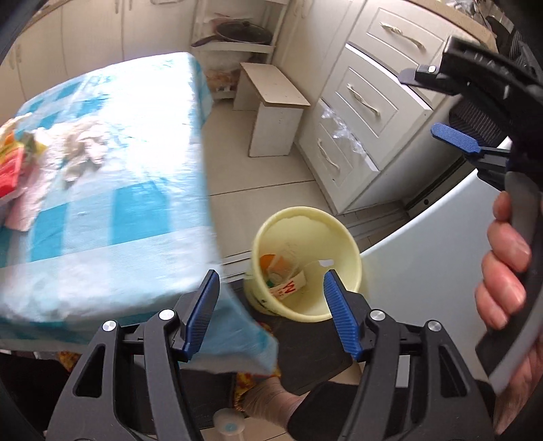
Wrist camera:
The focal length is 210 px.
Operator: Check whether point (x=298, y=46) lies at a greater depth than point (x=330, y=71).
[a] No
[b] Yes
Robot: [b] Yes
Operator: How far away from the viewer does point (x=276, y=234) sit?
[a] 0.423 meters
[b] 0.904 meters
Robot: [a] 0.423 meters
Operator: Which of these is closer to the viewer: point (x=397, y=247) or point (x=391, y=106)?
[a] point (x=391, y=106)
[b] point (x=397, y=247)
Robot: [b] point (x=397, y=247)
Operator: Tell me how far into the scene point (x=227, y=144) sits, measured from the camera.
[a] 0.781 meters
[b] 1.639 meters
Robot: [a] 0.781 meters
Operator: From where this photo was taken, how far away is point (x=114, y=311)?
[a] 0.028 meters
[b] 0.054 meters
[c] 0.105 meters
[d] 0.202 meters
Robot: [c] 0.105 meters
